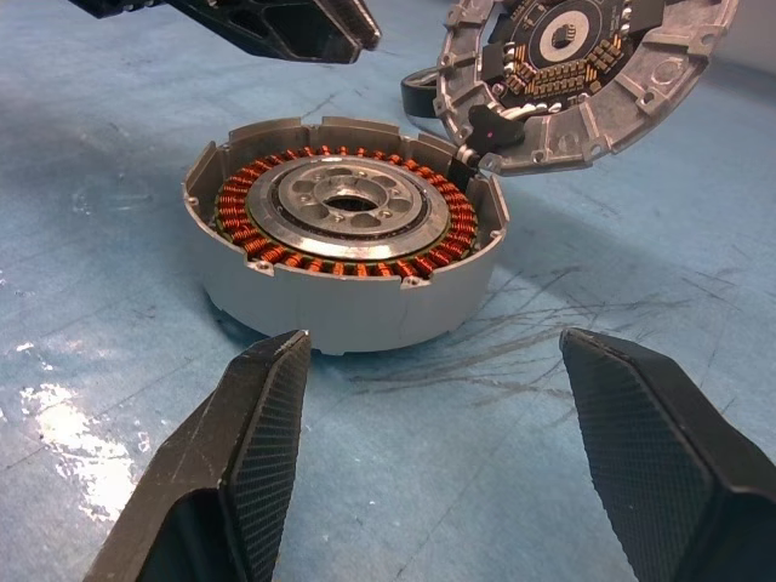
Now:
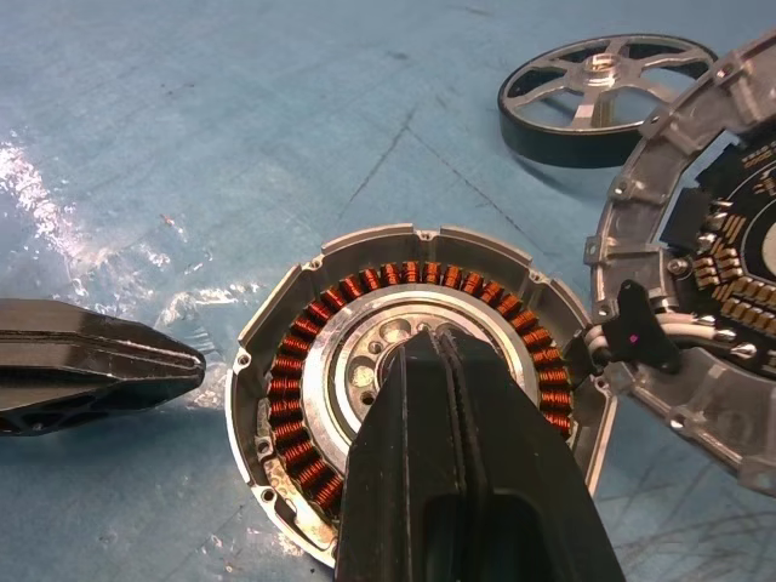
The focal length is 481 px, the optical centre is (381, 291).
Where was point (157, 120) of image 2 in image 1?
[114, 75]
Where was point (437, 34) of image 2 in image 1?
[357, 61]
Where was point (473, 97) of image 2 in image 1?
[383, 92]
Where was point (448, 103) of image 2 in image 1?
[362, 93]
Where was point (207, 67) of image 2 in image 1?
[164, 54]
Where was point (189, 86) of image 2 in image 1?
[146, 62]
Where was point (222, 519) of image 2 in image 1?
[139, 287]
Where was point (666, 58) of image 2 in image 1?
hidden
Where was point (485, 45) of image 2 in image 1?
[394, 70]
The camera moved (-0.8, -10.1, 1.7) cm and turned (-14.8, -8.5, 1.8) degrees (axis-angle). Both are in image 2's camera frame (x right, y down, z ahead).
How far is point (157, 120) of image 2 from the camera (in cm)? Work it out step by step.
Match in image 1: (114, 75)
Lens distortion: small
With the camera's turn undone = (114, 75) rotated by (14.8, 8.5, -1.8) degrees = (158, -64)
Disparity in y = -64 − 120 = -184 px
Pixels from centre = -64 − 291 = -355 px
Depth = (focal length × move down − pixels from centre × move ahead) / disparity = (481 × (-10.1) − (-355) × 1.7) / (-184) = (-4858.1 − (-603.5)) / (-184) = -4254.6 / (-184) = 23.1 cm
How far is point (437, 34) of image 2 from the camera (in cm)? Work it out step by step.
Match in image 1: (357, 61)
Lens distortion: small
With the camera's turn undone = (357, 61) rotated by (14.8, 8.5, -1.8) degrees = (420, -119)
Disparity in y = -119 − 34 = -153 px
Pixels from centre = -119 − 291 = -410 px
Depth = (focal length × move down − pixels from centre × move ahead) / disparity = (481 × (-10.1) − (-410) × 1.7) / (-153) = (-4858.1 − (-697)) / (-153) = -4161.1 / (-153) = 27.2 cm
